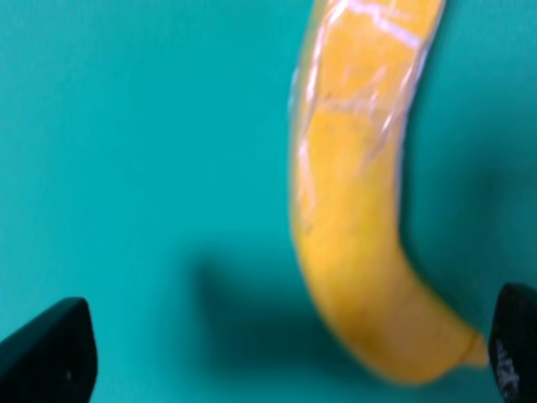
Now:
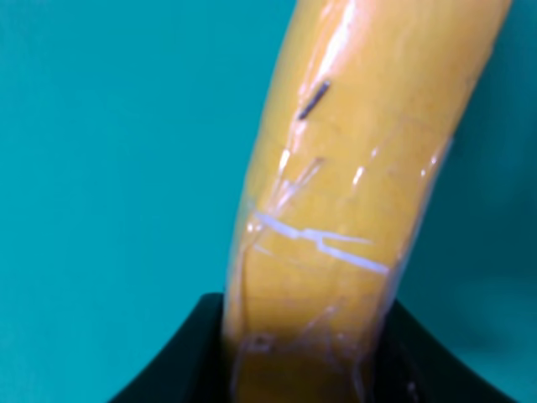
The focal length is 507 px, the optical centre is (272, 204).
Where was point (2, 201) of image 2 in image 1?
out of view
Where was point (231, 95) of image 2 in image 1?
[242, 65]
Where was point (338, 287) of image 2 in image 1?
moved
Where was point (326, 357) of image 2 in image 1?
moved
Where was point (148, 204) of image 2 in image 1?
[110, 205]
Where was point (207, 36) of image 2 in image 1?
out of view
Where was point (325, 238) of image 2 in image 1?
moved
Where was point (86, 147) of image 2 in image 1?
[32, 117]
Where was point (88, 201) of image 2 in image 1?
[26, 194]
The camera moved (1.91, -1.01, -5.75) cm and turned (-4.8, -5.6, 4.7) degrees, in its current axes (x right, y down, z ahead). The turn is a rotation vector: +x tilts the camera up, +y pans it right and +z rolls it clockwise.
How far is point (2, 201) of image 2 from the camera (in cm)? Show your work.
In image 1: out of view, so can't triangulate
Depth ≈ 22.8 cm
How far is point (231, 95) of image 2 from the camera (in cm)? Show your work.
In image 1: (242, 65)
Lens distortion: small
Without the rotation = (242, 65) rotated by (4.8, 5.6, -4.7) degrees = (278, 20)
Shift in y = 20 - 95 = -75 px
Pixels from centre = 20 - 204 = -184 px
Depth = (focal length × move down - pixels from centre × move ahead) / shift = (507 × (-1.01) - (-184) × (-5.75)) / (-75) = (-512.07 - 1058) / (-75) = -1570.07 / (-75) = 20.9 cm
